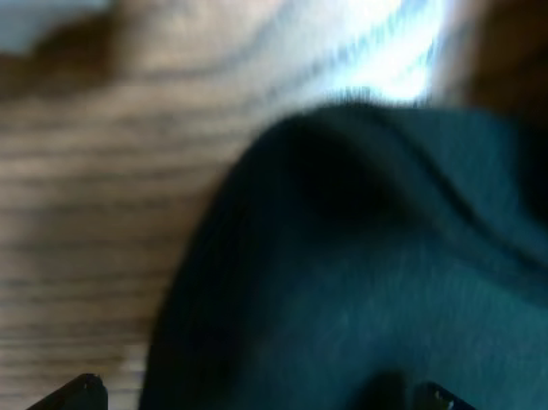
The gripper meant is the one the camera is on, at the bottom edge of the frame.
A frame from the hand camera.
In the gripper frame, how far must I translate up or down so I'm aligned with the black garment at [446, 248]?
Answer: Offset is 2.7 cm up.
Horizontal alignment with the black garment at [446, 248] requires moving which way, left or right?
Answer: I'd say right.
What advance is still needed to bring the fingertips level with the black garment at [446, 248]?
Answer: 2.0 cm or so.
